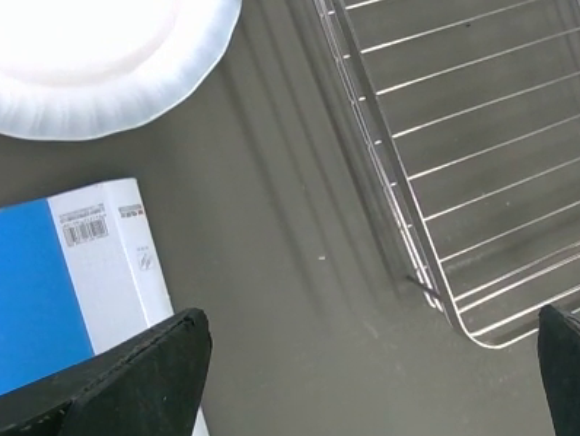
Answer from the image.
I want to know the distance between the gripper fingertips and the plate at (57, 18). Tell me briefly.
Answer: Approximately 305 millimetres.
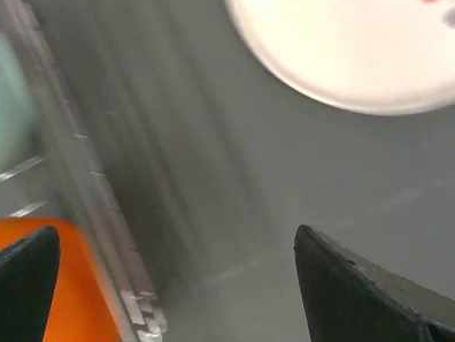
I want to know the distance between the gripper fingertips and the orange bowl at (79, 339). Tell me briefly.
Answer: Approximately 114 millimetres.
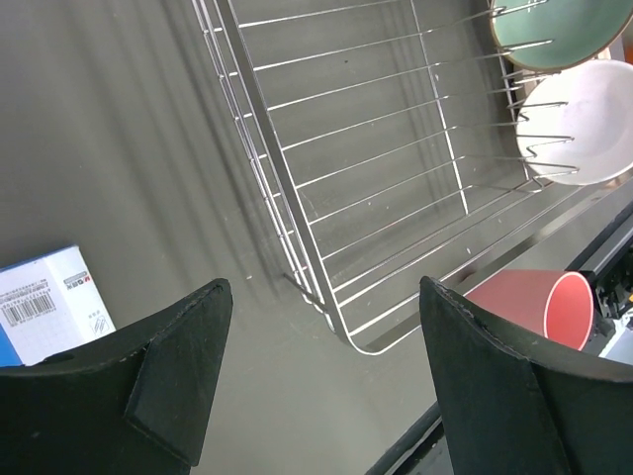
I want to know the distance between the gripper fingertips and the pink cup. Tell me briefly.
Answer: Approximately 255 millimetres.
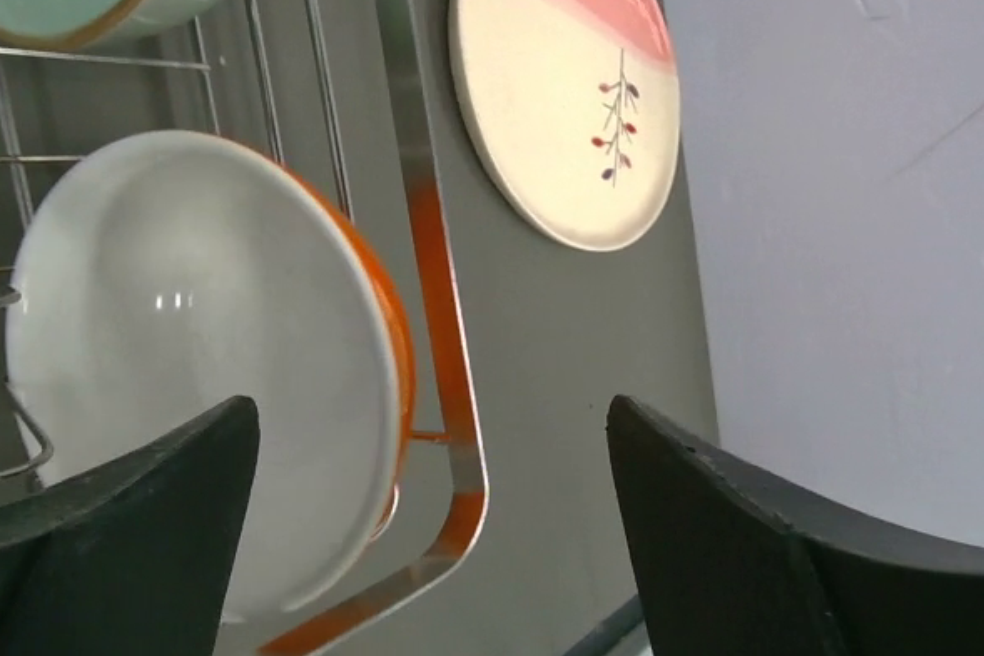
I want to know the distance between the gripper fingertips and the rack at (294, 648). Tell me briefly.
Answer: Approximately 69 millimetres.
